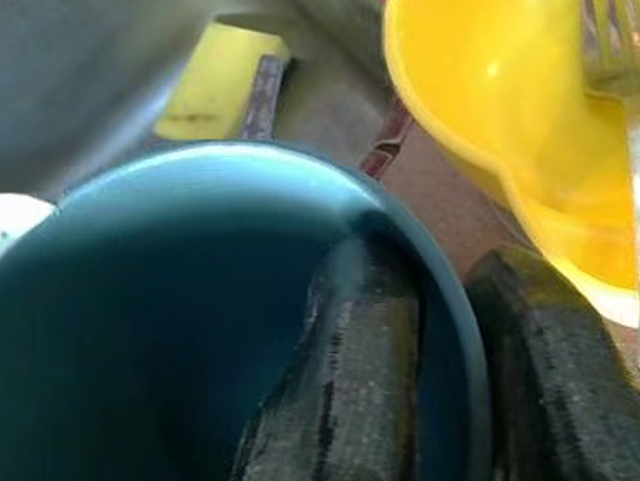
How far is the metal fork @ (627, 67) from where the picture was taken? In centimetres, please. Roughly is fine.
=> Approx. 16 cm
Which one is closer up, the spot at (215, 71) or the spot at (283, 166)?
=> The spot at (283, 166)
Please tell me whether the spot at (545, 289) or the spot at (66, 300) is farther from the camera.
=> The spot at (66, 300)
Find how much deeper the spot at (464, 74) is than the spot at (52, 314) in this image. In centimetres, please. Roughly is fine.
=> Approx. 7 cm
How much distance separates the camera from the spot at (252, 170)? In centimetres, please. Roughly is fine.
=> Approx. 8 cm
